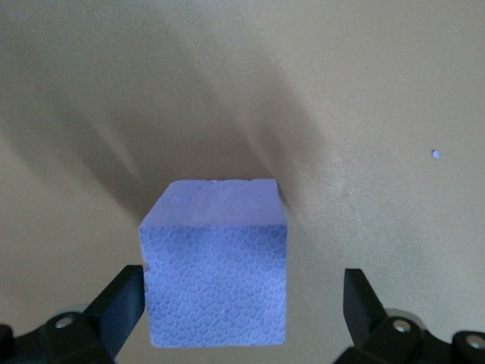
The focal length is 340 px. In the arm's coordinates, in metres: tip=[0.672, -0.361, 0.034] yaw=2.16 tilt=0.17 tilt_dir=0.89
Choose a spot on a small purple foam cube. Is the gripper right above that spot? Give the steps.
Small purple foam cube: pixel (216, 263)
Spot straight below the gripper: (244, 285)
Gap right in the picture ≈ -0.010 m
Gap up in the picture ≈ 0.025 m
Picture right, in the arm's axes = (cos(yaw), sin(yaw)) = (cos(2.16), sin(2.16)) = (-0.556, 0.831)
Picture up, in the arm's axes = (-sin(yaw), cos(yaw)) = (-0.831, -0.556)
Move = gap right × picture right + gap up × picture up = -0.010 × (-0.556, 0.831) + 0.025 × (-0.831, -0.556) = (-0.015, -0.022) m
Target = tip + move = (0.672, -0.361) + (-0.015, -0.022) = (0.657, -0.383) m
Length of the move = √((-0.015)² + (-0.022)²) = 0.027 m
Lined up (within 0.02 m)? 0.027 ≥ 0.02, so no
